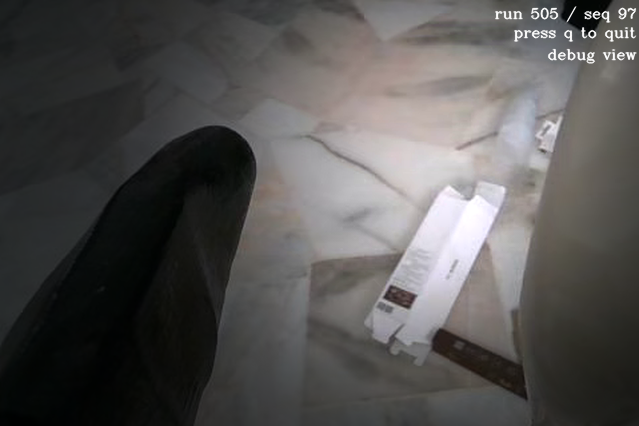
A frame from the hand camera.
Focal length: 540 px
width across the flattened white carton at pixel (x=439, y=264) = 10.7cm
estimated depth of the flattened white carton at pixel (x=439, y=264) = 86.3cm
